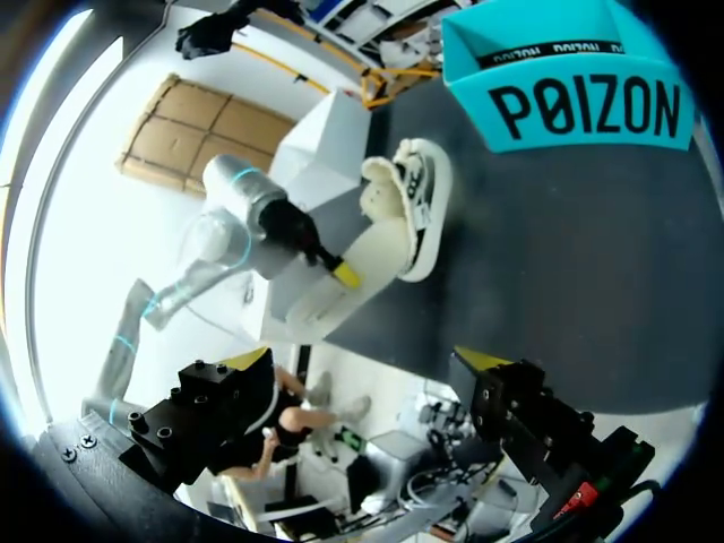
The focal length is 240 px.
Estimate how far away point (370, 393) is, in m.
1.312
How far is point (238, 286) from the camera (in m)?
1.506
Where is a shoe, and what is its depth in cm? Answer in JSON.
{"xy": [411, 186], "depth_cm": 33.0}
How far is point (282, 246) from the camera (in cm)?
33.6
